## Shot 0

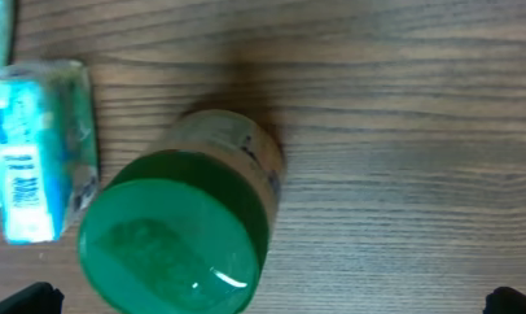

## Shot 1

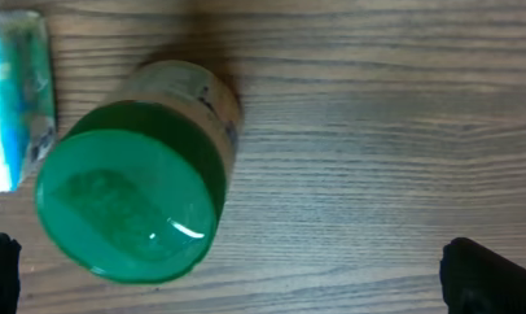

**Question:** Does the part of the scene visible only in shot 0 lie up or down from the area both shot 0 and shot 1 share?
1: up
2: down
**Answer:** 1: up

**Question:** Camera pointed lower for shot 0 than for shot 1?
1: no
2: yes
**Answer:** 1: no

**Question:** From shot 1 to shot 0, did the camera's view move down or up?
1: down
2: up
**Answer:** 2: up

